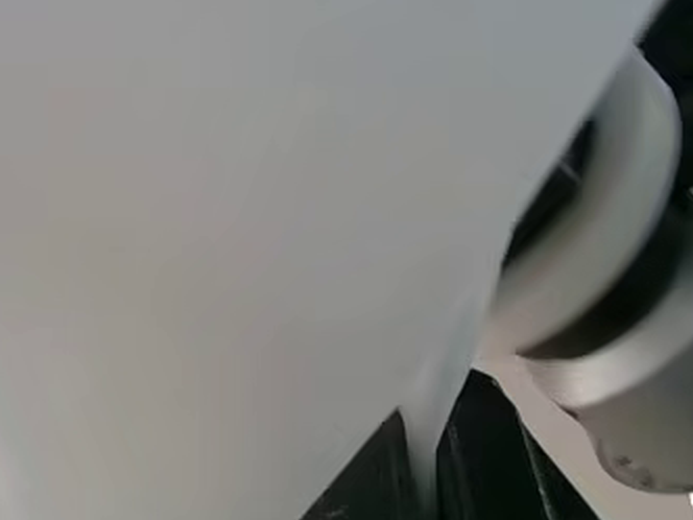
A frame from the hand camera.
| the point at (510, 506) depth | 6.8 centimetres |
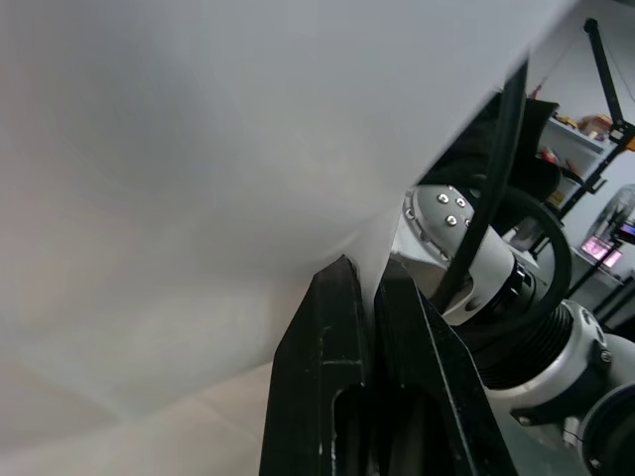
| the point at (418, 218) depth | 17.2 centimetres |
